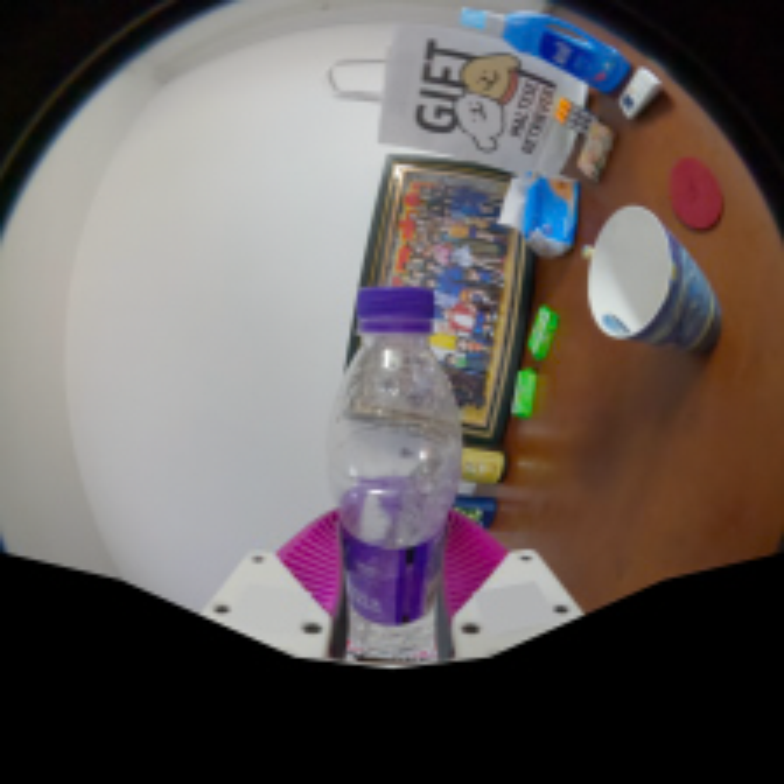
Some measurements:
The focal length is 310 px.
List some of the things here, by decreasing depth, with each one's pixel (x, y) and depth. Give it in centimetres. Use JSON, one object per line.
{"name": "framed group photo", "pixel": [435, 225], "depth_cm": 56.9}
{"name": "yellow can", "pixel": [477, 467], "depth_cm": 53.1}
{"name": "small green packet", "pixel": [523, 400], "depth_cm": 49.1}
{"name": "small green packet", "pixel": [540, 337], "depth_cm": 45.1}
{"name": "blue tissue pack", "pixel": [551, 204], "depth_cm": 36.9}

